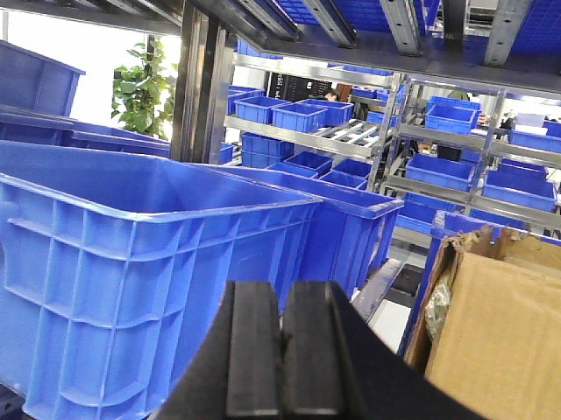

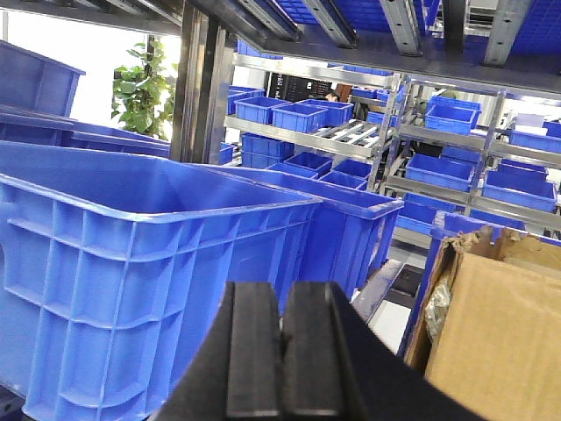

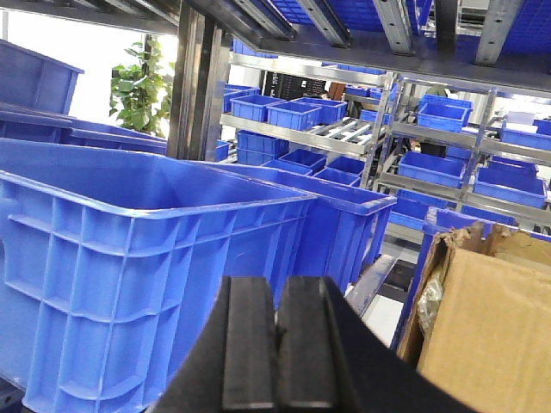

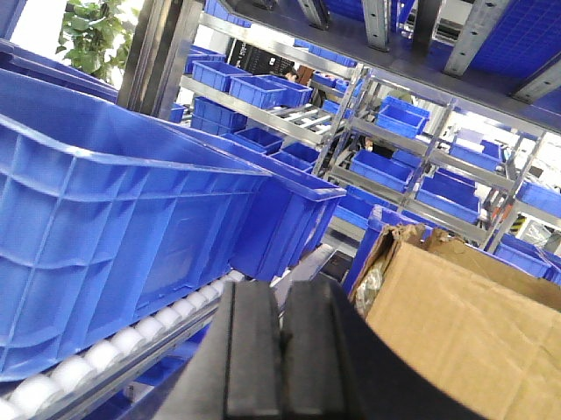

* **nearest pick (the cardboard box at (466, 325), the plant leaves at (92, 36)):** the cardboard box
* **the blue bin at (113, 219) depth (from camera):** 312 millimeters
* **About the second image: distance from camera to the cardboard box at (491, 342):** 295 millimeters
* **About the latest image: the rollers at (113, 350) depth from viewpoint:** 373 millimeters
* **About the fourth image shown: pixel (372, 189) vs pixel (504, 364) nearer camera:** pixel (504, 364)
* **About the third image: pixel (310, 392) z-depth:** 74 millimeters
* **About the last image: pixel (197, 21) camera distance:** 931 millimeters
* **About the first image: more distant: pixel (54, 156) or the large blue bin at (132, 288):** pixel (54, 156)
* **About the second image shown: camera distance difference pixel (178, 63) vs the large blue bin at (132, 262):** 640 millimeters
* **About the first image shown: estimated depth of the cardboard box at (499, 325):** 293 millimeters
